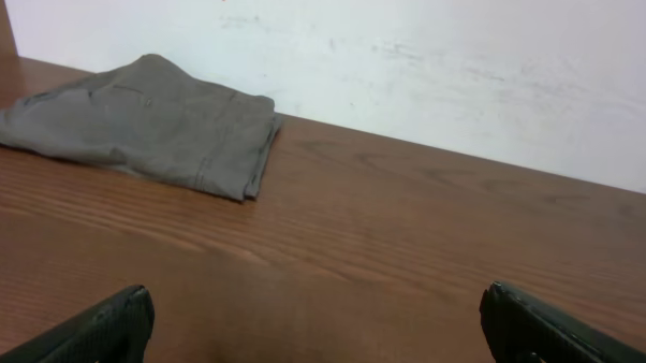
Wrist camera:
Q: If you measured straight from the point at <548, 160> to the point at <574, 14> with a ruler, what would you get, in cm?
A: 23.8 centimetres
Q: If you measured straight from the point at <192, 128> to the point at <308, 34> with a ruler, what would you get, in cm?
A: 23.2 centimetres
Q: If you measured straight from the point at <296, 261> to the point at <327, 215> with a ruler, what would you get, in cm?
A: 8.2 centimetres
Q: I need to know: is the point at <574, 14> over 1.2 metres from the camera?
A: No
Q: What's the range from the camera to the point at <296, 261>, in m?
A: 0.326 metres
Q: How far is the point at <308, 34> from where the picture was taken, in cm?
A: 52.1 centimetres
